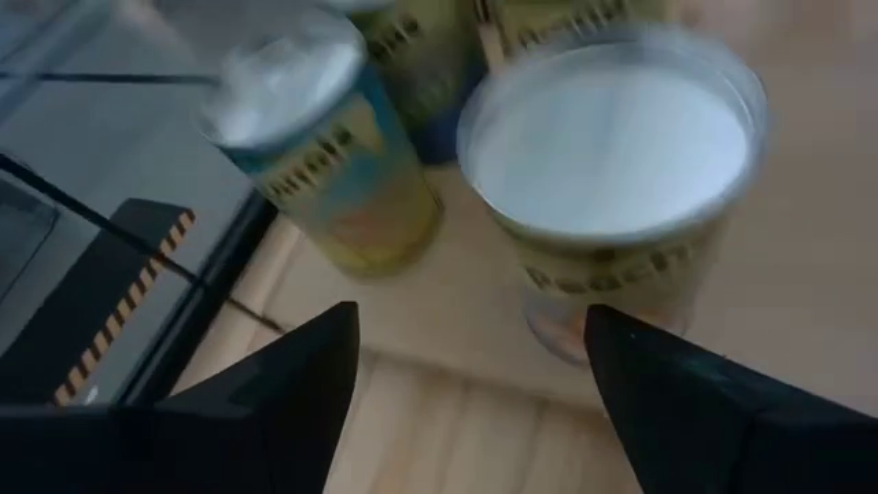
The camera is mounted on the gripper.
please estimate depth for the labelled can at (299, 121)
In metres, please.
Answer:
Approximately 0.140 m.
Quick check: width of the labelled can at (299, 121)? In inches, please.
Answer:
About 2.3 in.
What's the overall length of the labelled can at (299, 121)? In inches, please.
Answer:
Probably 4.3 in.
